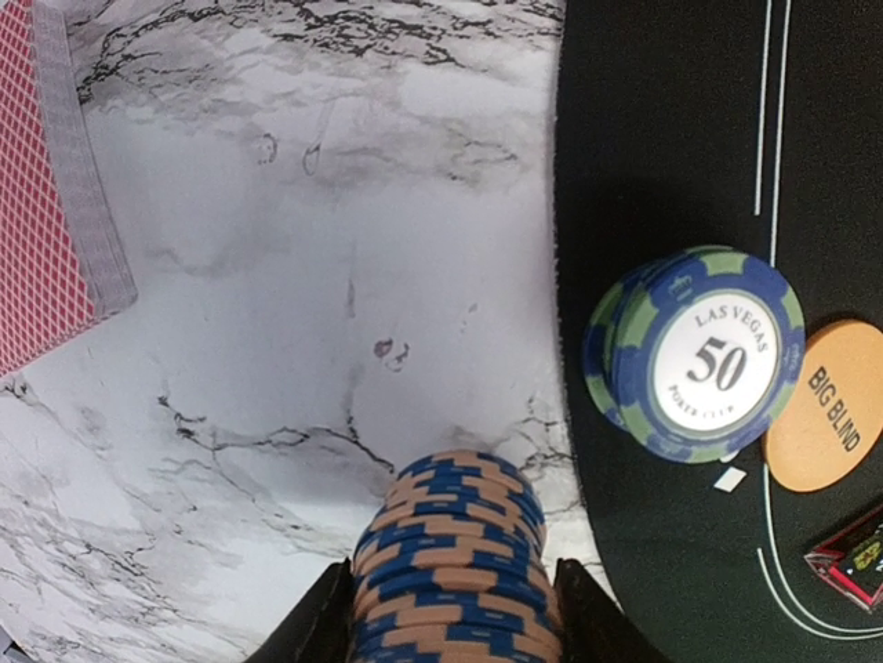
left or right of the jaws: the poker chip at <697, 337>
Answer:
Right.
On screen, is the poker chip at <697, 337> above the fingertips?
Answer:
Yes.
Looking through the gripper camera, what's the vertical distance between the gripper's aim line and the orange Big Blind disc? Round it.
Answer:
It's 3 cm up.
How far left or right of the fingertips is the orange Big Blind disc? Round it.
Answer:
That's 10 cm right.
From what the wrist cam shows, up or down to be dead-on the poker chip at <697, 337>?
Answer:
Move up in the image.
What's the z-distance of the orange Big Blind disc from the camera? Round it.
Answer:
It's roughly 9 cm from the lens.
